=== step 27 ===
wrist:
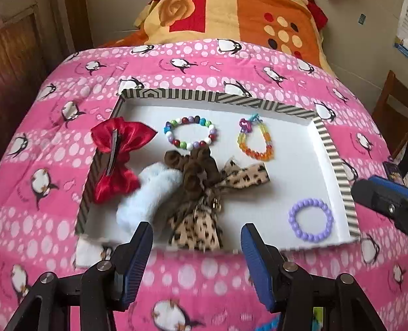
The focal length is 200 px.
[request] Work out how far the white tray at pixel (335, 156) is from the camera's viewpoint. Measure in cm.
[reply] ~26.4 cm
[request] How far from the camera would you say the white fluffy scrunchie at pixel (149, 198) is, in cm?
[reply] ~17.9 cm
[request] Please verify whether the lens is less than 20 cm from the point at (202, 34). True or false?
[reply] False
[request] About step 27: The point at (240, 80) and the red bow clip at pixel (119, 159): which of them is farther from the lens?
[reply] The point at (240, 80)
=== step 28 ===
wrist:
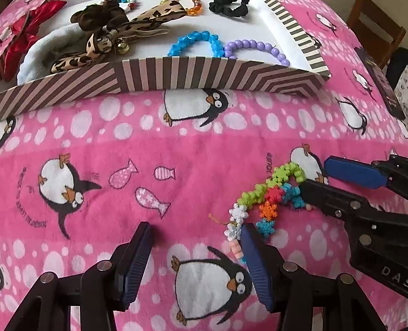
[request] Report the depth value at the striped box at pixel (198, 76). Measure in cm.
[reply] ~14.2 cm
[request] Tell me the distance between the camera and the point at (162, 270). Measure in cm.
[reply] ~10.9 cm
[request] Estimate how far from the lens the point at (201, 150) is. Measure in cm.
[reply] ~14.0 cm
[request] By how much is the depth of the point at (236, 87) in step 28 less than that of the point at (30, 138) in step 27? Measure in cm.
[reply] 8.2 cm
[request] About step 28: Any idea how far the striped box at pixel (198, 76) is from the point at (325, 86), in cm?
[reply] ~16.0 cm
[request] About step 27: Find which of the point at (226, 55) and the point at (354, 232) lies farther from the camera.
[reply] The point at (226, 55)
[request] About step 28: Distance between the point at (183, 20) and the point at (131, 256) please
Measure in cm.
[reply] ~23.8 cm
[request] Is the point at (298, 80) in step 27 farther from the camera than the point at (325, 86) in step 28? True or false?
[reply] True
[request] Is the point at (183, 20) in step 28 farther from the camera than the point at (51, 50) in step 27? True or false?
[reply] False
